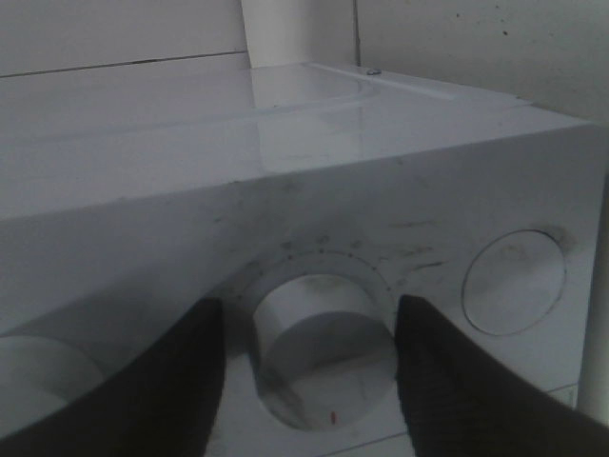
The round button at 515,280 is roughly 35 millimeters across.
The depth of the round button at 515,280 is 146 millimeters.
